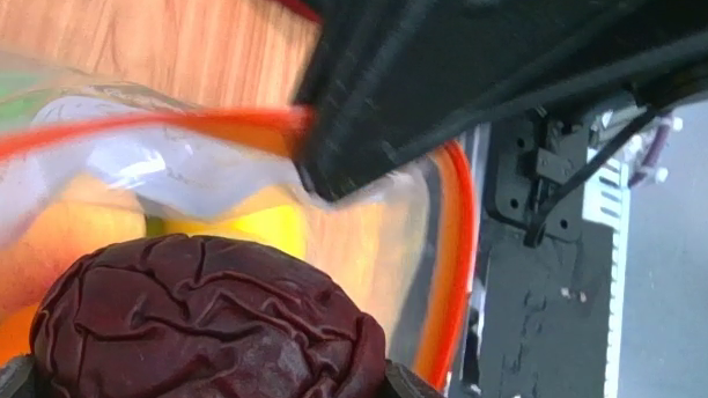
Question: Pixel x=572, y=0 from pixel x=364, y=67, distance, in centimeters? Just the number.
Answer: 3.5

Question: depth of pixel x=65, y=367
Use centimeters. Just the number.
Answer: 11.8

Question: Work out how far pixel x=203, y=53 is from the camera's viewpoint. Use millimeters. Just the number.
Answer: 393

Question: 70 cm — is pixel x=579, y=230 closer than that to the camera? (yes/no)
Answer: yes

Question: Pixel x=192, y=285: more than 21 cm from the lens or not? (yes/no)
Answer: no

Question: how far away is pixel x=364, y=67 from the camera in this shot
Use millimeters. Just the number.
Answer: 117

